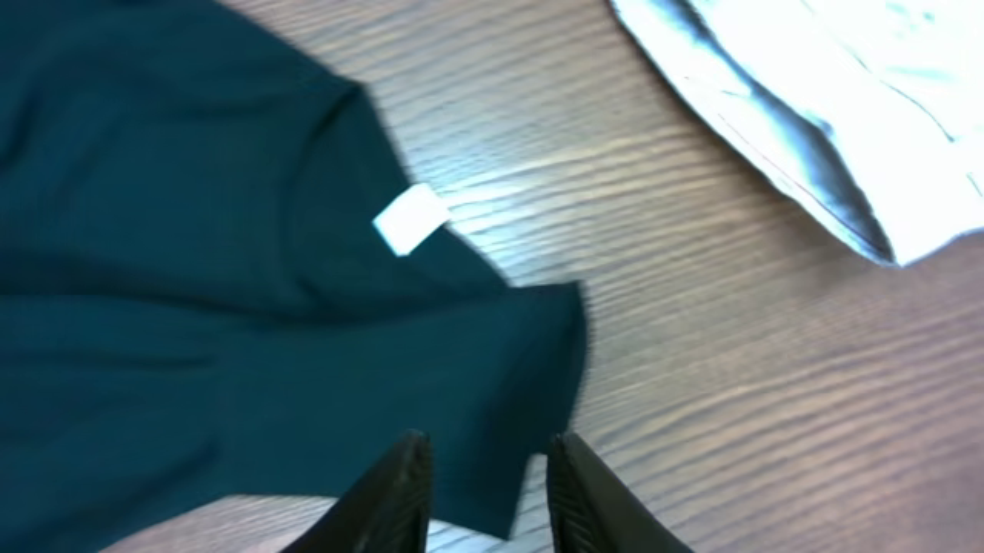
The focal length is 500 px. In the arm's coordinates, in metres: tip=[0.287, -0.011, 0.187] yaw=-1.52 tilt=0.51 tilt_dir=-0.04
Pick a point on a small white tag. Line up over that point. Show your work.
Small white tag: at (415, 215)
Where the gripper would land: (472, 361)
Offset right in the picture ≈ -0.035 m
Offset up in the picture ≈ 0.086 m
Picture right, in the arm's axes = (cos(yaw), sin(yaw)) = (cos(-1.52), sin(-1.52)) = (0.051, -0.999)
Picture up, in the arm's axes = (-sin(yaw), cos(yaw)) = (0.999, 0.051)
Move = offset right · picture right + offset up · picture up = -0.035 · (0.051, -0.999) + 0.086 · (0.999, 0.051) = (0.084, 0.039) m
Goal = tip + move = (0.287, -0.011) + (0.084, 0.039) = (0.371, 0.028) m
Distance to move = √(0.084² + 0.039²) = 0.093 m
Lined up before the move (within 0.02 m)? 0.093 ≥ 0.02, so no
